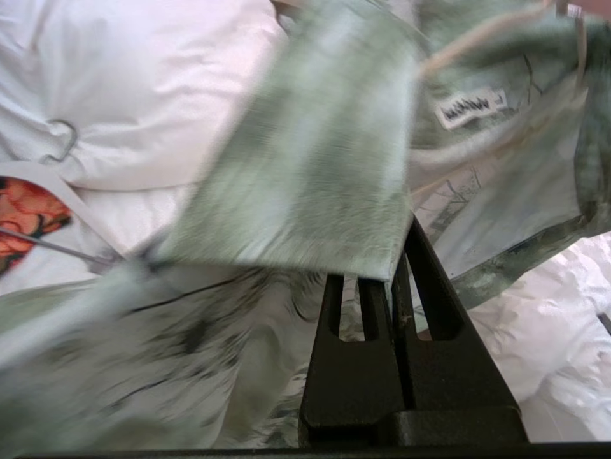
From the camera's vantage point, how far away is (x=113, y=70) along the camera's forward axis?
806mm

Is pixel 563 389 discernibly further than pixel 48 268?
Yes

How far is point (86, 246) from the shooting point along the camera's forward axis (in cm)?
81.1

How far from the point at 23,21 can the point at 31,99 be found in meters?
0.128

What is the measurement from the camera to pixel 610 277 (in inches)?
46.41

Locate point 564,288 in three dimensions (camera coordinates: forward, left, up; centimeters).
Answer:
(104.9, -69.6, -15.9)

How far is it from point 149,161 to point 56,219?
0.205 metres

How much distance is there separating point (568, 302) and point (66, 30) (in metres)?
1.280

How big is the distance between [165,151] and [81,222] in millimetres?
215

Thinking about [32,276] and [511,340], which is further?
[511,340]

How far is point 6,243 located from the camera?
740 mm

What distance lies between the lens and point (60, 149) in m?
0.821

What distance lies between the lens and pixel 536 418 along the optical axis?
1059 mm

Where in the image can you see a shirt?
(313,166)

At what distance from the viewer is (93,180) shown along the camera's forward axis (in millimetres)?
853

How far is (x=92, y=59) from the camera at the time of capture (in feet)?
2.596

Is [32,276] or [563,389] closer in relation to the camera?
[32,276]

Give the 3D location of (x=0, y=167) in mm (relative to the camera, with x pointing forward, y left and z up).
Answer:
(773, 540, 109)
